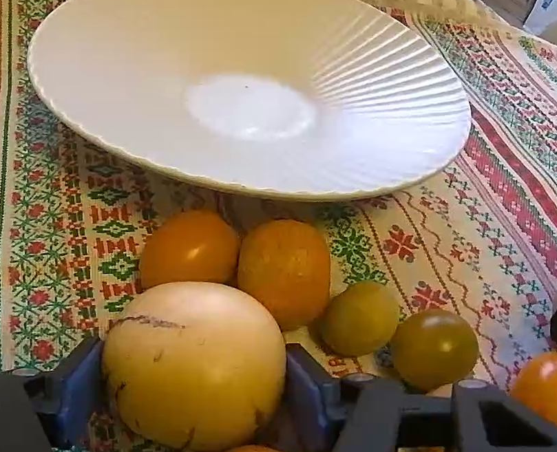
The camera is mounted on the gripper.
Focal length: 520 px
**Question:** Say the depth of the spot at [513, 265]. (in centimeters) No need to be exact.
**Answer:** roughly 23 cm

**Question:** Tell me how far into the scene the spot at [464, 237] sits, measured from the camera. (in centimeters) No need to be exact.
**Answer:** roughly 23 cm

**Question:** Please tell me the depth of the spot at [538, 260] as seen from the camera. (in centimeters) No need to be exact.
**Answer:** roughly 24 cm

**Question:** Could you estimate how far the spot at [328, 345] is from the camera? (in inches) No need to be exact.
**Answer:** roughly 7 in

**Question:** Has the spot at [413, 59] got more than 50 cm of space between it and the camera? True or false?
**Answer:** false

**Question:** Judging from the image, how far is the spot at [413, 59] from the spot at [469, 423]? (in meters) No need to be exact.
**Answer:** roughly 0.23 m

